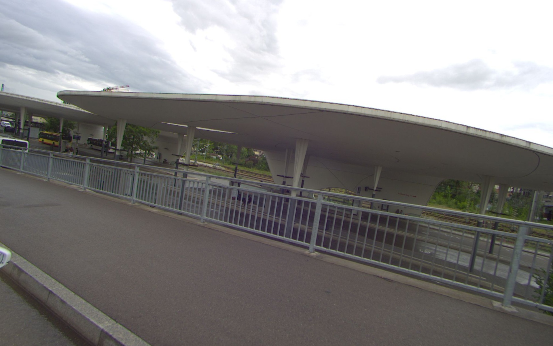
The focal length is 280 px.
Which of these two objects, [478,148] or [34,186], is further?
[478,148]

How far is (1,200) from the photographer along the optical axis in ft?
20.5

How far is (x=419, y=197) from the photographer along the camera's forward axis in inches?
1603

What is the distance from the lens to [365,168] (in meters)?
44.1

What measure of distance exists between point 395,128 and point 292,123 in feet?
14.1

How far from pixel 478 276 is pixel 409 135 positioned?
45.1 ft

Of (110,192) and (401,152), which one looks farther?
(401,152)

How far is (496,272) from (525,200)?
3500 cm

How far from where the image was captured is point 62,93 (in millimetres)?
21016

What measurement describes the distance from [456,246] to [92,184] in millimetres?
30509

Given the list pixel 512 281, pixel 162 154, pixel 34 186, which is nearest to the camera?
pixel 34 186

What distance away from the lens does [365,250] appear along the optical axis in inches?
858

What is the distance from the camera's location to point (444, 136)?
11.1m

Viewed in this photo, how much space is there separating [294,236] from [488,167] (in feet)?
43.5

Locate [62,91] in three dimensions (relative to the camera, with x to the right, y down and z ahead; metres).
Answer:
(-15.78, -6.31, 20.86)

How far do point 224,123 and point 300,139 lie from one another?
434 centimetres

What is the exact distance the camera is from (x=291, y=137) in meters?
16.2

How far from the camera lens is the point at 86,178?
8476 mm

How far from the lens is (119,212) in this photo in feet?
20.3

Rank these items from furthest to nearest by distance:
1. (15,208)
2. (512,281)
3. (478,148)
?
(512,281) > (478,148) > (15,208)

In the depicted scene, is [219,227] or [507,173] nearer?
[507,173]

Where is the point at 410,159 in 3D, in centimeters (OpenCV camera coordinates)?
(796, -126, 1708)

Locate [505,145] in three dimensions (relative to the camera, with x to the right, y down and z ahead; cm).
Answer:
(915, -135, 1140)
